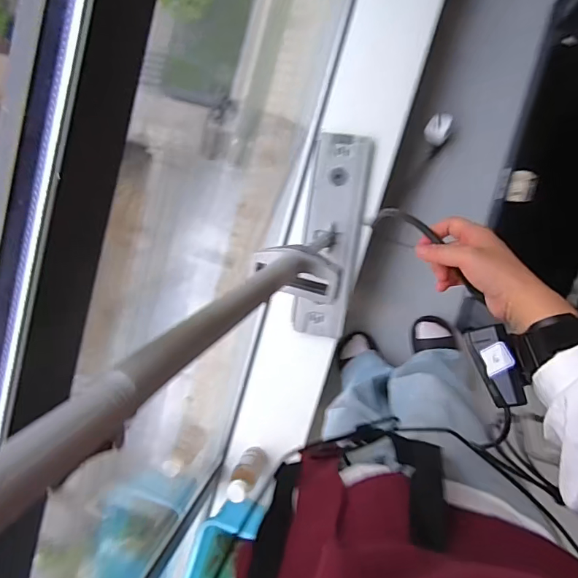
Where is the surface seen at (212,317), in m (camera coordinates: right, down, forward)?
(-0.070, 0.027, 0.420)

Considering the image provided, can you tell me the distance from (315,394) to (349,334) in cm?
18.2

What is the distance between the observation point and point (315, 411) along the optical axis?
3.518ft

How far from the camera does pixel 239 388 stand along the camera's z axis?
3.669 feet

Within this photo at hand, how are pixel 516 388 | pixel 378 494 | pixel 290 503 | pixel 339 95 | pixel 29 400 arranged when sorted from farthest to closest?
pixel 339 95
pixel 290 503
pixel 378 494
pixel 516 388
pixel 29 400

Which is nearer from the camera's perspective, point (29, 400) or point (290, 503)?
point (29, 400)

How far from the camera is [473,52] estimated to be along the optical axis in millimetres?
1311

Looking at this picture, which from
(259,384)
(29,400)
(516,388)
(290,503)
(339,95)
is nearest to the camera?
(29,400)

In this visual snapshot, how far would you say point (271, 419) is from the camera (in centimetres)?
110.6

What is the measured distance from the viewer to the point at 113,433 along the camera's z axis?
0.292 m

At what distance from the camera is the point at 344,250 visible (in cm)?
100.5

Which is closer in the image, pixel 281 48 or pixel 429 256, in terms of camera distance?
pixel 429 256

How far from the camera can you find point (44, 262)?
0.265 m

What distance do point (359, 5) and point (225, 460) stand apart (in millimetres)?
1076

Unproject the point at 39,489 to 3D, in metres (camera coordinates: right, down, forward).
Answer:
(-0.127, 0.102, 0.231)

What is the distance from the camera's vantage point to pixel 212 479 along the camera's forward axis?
1.094 m

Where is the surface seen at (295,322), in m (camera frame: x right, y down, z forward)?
(0.014, 0.078, 1.050)

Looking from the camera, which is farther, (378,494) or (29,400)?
(378,494)

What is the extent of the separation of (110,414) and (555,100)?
106.0 centimetres

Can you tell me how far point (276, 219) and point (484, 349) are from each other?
70.0cm

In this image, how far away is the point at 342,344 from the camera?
1.152 metres

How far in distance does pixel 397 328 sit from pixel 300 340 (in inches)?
10.29

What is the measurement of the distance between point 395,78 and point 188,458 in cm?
97.2
